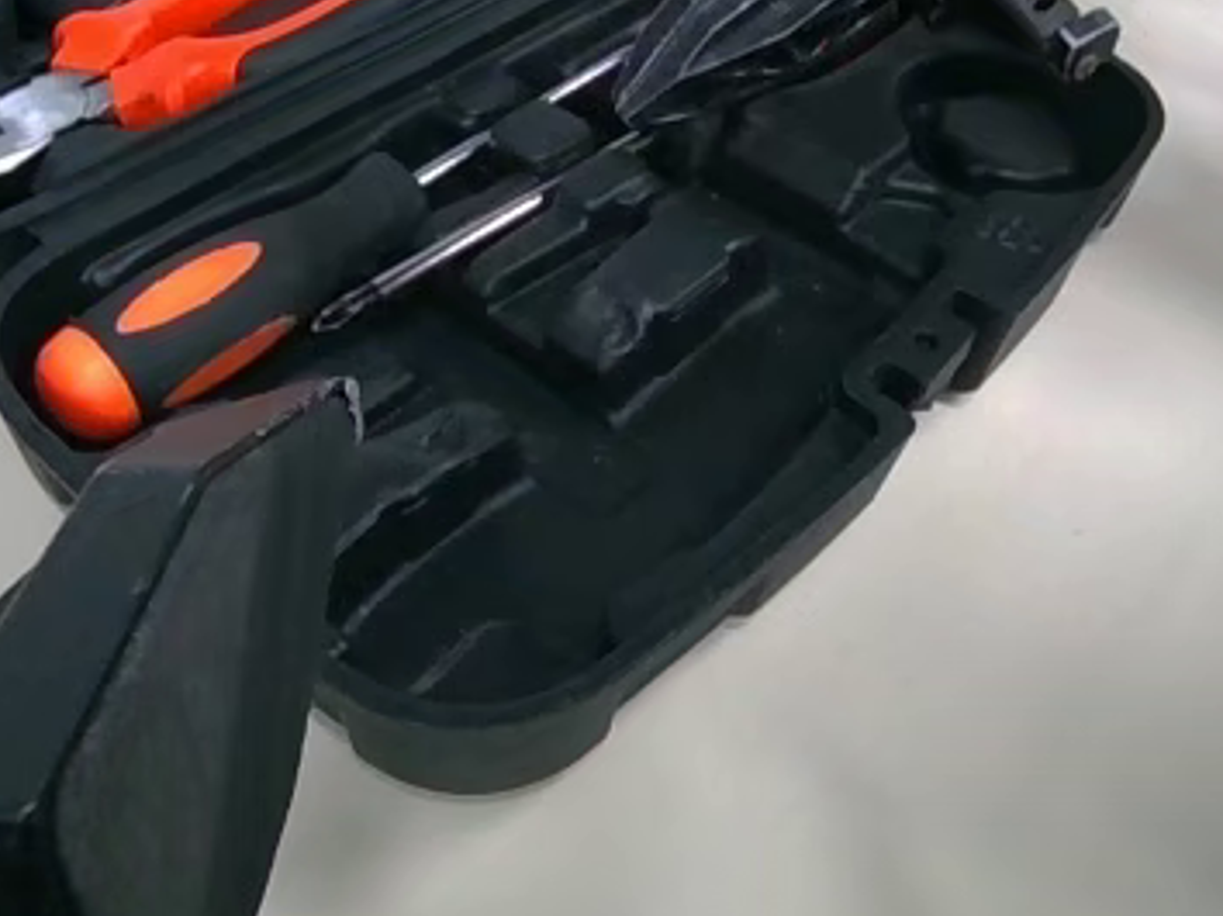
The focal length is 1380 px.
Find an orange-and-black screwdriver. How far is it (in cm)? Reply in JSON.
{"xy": [167, 337], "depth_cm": 23.6}
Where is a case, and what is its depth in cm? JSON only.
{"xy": [627, 413], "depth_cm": 25.3}
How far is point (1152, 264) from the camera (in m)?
0.314
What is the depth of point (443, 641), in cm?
21.4
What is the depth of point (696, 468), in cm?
24.1
